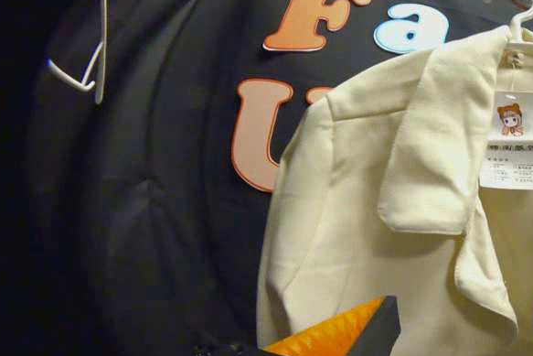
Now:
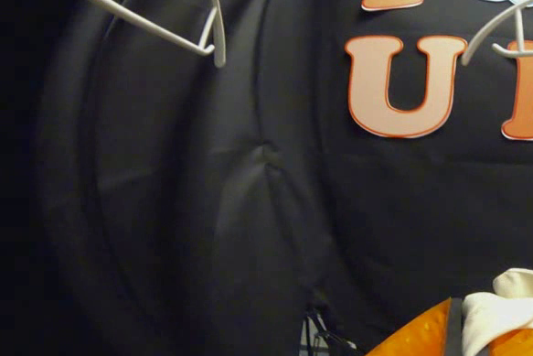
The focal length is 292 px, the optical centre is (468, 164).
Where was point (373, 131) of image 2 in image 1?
[251, 183]
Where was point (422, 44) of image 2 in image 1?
[312, 94]
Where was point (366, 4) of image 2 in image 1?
[268, 42]
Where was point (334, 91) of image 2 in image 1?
[223, 132]
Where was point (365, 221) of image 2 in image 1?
[240, 273]
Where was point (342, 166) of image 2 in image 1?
[220, 213]
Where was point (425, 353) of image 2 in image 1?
on the gripper
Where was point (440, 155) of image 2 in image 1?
hidden
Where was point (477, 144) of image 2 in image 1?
hidden
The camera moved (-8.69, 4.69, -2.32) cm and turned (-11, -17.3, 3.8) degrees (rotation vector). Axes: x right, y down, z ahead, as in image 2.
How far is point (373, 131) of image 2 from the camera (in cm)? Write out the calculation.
Same point in image 1: (251, 183)
Lens distortion: too large to triangulate
Depth: about 69.8 cm
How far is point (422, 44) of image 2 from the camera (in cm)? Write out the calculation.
Same point in image 1: (312, 94)
Lens distortion: too large to triangulate
Depth: about 67.4 cm
